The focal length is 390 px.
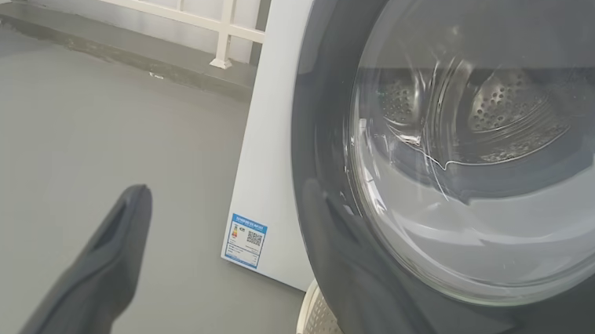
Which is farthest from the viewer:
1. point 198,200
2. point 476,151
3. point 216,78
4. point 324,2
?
point 216,78

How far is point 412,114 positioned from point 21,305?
64.1cm

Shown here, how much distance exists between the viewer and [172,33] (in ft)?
4.605

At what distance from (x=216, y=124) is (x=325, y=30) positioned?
0.784 meters

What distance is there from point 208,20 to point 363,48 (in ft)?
3.111

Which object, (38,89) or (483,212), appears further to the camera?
(38,89)

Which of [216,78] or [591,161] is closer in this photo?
[591,161]

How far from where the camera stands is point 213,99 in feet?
4.329

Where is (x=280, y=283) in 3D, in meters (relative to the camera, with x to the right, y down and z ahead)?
(-0.034, 0.213, 0.748)

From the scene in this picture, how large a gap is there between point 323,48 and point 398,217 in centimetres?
28.4

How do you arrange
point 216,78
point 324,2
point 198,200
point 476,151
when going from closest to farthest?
point 324,2 → point 476,151 → point 198,200 → point 216,78

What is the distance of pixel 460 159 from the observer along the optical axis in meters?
0.577

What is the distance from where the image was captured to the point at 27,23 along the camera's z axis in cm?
131.1

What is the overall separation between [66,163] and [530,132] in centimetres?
89.8

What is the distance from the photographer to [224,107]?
1286mm

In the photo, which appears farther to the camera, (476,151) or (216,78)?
(216,78)

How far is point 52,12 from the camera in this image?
1400 millimetres

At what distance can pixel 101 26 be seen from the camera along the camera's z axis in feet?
4.585

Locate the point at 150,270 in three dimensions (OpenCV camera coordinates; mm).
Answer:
(-261, 186, 687)

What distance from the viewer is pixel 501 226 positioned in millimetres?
592

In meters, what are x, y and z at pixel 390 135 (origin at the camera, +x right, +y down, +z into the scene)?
(0.127, -0.045, 0.566)

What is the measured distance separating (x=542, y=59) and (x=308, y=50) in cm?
27.6

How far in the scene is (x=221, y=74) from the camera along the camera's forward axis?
4.343 ft
